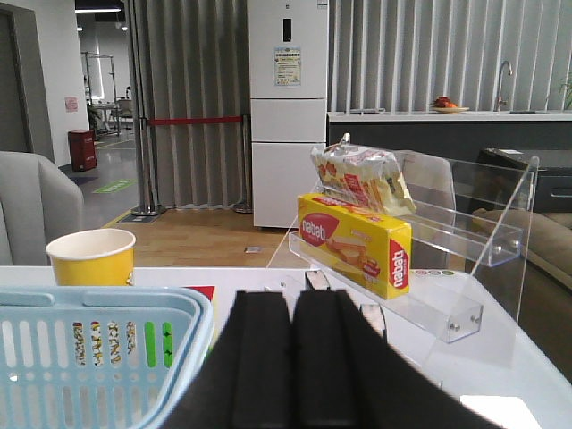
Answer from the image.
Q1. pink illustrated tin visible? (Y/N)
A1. N

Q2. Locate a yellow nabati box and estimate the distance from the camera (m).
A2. [357, 240], 0.56 m

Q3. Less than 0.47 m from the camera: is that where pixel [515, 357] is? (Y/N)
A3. N

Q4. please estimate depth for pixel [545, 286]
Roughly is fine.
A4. approximately 1.26 m

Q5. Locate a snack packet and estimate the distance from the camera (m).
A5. [362, 178], 0.58 m

